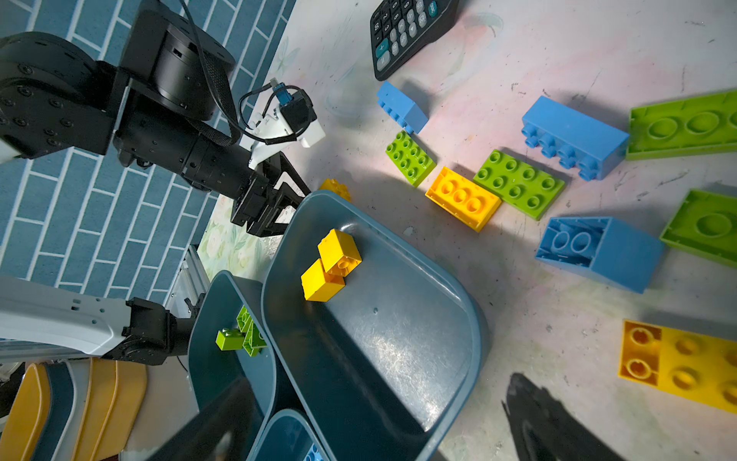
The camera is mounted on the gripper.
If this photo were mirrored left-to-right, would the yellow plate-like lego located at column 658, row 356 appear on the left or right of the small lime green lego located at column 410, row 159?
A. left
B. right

A

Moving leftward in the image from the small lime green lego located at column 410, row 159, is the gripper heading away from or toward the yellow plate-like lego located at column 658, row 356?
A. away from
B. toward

A

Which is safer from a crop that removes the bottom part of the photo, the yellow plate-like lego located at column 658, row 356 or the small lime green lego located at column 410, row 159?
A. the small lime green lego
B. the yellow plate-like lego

A

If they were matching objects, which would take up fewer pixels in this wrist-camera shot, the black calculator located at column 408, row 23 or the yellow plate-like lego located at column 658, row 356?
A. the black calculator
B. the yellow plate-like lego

A

